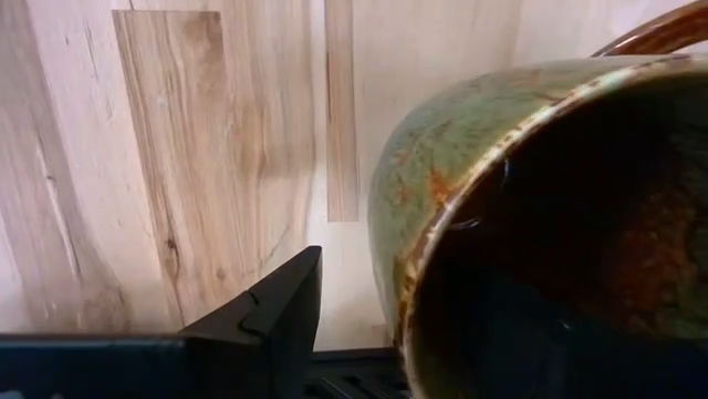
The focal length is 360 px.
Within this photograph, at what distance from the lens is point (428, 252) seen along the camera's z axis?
0.064 m

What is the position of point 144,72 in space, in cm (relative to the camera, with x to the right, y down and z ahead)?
(-9.4, -5.7, 15.7)

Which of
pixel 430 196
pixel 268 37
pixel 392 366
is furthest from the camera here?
pixel 392 366

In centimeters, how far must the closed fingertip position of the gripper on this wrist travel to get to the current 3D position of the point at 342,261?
9.2

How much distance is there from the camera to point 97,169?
0.552 feet

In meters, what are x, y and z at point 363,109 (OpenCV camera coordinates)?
(0.003, -0.045, 0.172)

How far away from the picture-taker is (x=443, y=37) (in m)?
0.165

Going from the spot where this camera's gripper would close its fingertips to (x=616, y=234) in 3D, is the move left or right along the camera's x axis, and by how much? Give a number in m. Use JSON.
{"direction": "right", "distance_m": 0.085}

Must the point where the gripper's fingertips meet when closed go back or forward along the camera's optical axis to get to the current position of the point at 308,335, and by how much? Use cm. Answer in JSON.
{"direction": "back", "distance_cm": 2.5}

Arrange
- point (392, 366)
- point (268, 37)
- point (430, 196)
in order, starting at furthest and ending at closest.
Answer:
point (392, 366) > point (268, 37) > point (430, 196)

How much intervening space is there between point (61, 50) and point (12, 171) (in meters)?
0.062

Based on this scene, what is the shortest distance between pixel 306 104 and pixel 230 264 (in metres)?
0.094

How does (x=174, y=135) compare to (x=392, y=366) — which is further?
(x=392, y=366)

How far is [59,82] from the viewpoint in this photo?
0.508ft

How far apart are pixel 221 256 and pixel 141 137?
0.070m

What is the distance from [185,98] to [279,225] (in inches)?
2.95

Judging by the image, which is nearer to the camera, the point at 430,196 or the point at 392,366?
the point at 430,196

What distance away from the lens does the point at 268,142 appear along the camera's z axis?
0.173m

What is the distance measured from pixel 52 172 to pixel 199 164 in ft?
0.221

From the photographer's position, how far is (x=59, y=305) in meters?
0.189

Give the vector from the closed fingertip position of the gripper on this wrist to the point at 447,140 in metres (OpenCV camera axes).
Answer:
(0.010, -0.033, -0.029)

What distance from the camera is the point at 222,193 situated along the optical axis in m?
0.179

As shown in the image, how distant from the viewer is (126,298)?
193mm

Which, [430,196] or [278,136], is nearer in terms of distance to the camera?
[430,196]

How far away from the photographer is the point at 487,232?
17.3 centimetres

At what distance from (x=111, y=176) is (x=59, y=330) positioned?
3.83 inches

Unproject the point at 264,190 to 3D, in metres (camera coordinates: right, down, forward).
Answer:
(-0.046, -0.006, 0.181)
